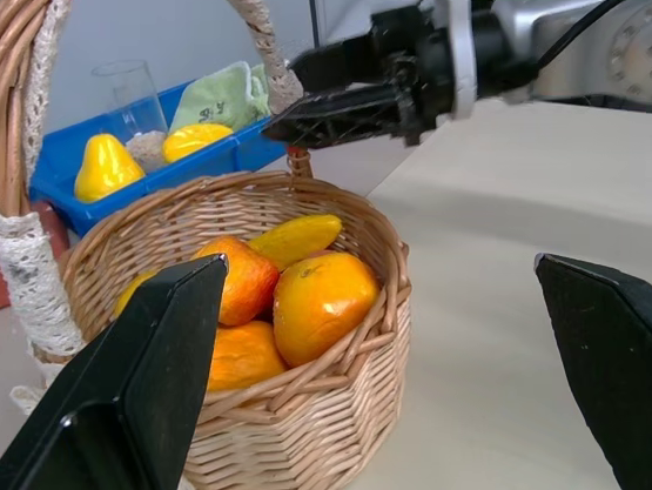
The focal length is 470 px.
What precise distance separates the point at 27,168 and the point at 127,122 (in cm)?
48.5

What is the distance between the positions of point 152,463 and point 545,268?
3.21 inches

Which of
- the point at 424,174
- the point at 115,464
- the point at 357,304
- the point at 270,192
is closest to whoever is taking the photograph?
the point at 115,464

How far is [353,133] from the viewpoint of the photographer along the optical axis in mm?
245

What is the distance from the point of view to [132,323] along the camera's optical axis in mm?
70

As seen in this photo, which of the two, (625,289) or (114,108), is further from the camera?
(114,108)

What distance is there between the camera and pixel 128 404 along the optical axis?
60 mm

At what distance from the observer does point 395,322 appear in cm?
22.1

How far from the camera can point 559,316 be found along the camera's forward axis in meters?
0.091

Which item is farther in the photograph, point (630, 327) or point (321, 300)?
point (321, 300)

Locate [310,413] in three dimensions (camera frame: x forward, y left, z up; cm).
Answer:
(20.1, 0.7, -7.3)

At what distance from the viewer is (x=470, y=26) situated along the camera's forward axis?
23.4 centimetres

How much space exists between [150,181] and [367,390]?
331mm

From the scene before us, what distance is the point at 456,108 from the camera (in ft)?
0.795

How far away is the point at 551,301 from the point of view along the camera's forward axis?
0.309 ft

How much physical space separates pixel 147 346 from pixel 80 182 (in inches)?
19.36

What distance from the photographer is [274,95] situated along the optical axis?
0.875 ft

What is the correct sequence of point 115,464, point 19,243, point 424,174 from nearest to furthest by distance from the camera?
1. point 115,464
2. point 19,243
3. point 424,174

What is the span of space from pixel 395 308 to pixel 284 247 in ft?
0.394

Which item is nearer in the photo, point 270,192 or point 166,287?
point 166,287

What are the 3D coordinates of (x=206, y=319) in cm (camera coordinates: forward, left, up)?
(9.1, 2.3, -1.4)

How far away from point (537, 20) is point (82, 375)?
0.263 m

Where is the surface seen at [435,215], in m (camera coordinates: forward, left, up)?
(0.459, -0.109, 0.029)
